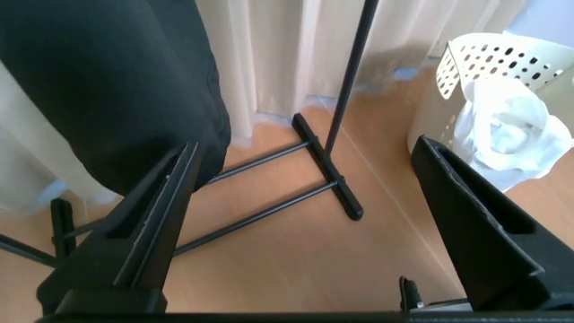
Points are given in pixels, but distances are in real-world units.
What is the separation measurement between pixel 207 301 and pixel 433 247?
0.618 meters

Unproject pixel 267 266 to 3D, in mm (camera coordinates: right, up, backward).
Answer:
(-42, -270, -772)

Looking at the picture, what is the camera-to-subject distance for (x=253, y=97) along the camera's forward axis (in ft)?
2.995

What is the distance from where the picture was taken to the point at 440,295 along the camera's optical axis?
29.00 inches

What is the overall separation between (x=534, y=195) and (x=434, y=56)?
60.1 cm

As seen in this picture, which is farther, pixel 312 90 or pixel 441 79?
pixel 312 90

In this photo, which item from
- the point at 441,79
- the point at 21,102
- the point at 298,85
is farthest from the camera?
the point at 298,85

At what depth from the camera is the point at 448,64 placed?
0.730 metres

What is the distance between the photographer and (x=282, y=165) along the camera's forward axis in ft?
3.089

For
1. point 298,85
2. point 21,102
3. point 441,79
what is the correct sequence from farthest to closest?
point 298,85 → point 441,79 → point 21,102

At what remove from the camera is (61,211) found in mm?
823

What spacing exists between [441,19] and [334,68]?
409mm

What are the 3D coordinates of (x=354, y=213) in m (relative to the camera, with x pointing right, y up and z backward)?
(0.202, -0.144, -0.834)

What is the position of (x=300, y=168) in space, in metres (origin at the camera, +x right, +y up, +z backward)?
(0.052, -0.015, -0.939)

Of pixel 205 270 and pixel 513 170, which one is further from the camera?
pixel 205 270

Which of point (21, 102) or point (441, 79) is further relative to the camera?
point (441, 79)

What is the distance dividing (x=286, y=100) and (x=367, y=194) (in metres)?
0.390

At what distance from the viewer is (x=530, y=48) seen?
2.671 feet

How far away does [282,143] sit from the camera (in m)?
0.995

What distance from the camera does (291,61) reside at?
82.1 centimetres

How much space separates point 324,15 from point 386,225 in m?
0.618

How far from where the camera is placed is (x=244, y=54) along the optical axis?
0.737m

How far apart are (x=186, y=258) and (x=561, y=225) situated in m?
1.079
